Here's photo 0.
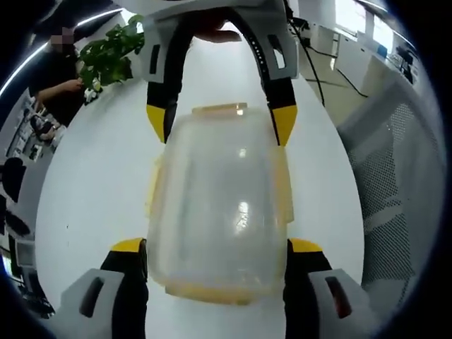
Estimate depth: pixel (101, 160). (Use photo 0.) ~27.1 centimeters
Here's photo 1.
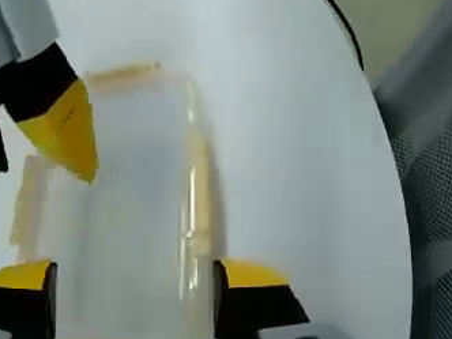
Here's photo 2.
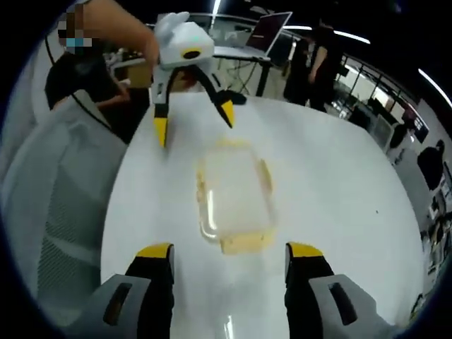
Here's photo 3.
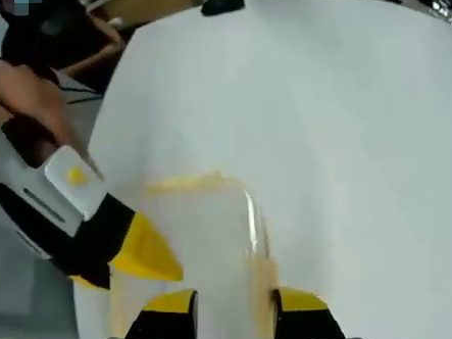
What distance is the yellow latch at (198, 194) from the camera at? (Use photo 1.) ~21.5 centimeters
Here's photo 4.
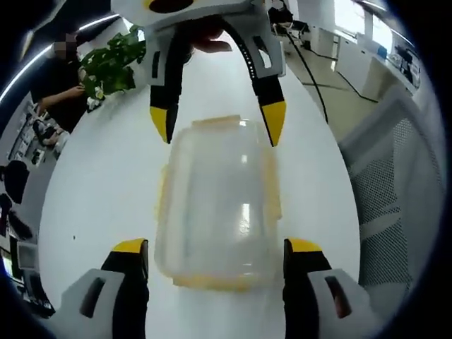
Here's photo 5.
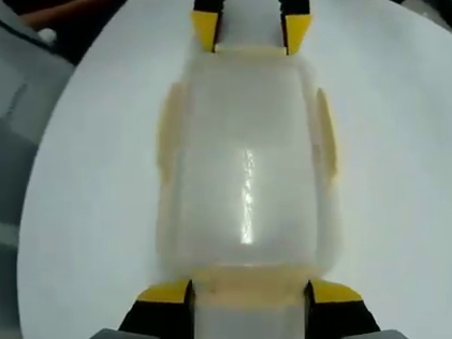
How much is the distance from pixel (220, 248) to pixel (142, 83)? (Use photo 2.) ~192.4 centimeters
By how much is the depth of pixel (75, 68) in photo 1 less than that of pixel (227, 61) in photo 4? 14.8 centimeters
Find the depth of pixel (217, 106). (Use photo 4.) ~30.5 centimeters
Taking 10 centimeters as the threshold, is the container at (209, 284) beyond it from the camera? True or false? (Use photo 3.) True
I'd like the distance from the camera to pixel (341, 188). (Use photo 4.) ~17.1 centimeters
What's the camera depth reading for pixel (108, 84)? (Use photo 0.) ~40.2 centimeters
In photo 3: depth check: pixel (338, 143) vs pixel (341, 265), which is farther Pixel (338, 143)
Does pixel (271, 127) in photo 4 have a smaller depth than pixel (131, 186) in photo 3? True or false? True
